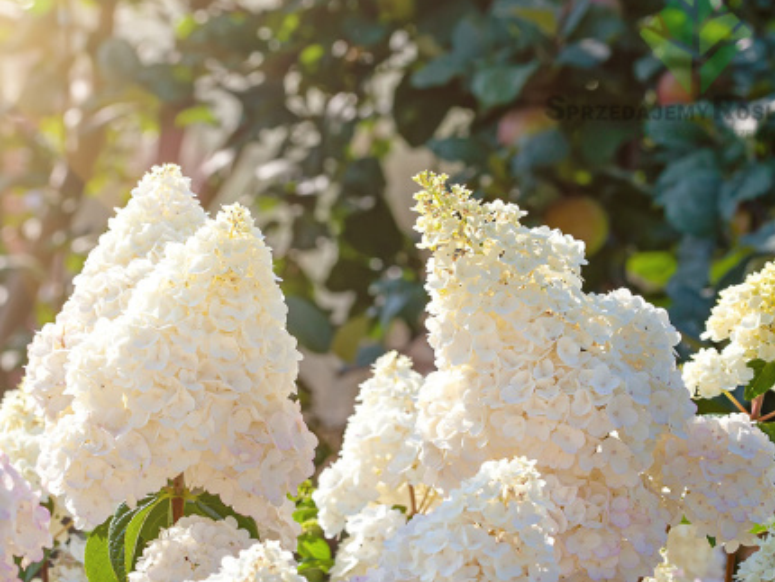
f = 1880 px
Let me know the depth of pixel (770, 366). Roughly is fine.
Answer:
1.4 m
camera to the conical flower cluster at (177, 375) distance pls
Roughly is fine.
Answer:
1.2 m
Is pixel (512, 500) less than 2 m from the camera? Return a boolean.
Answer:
true
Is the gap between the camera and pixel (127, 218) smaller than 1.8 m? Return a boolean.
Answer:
true
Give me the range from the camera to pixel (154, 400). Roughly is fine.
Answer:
1.2 m
